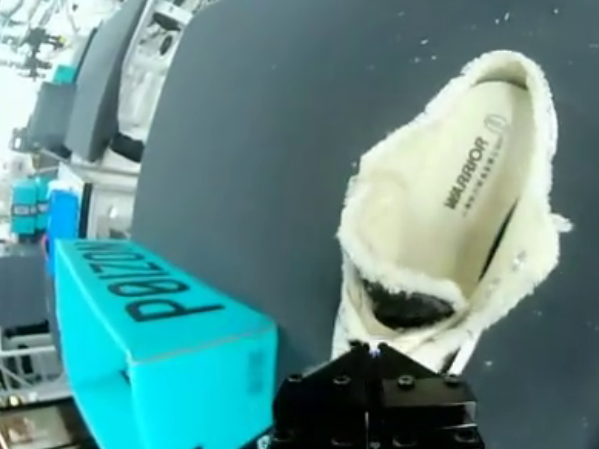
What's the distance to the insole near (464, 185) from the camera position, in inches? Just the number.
7

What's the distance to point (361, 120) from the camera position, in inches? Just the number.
10

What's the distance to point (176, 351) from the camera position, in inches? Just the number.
9

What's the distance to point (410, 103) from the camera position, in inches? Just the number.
9

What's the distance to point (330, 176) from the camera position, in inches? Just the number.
11

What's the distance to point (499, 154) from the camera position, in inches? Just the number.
7

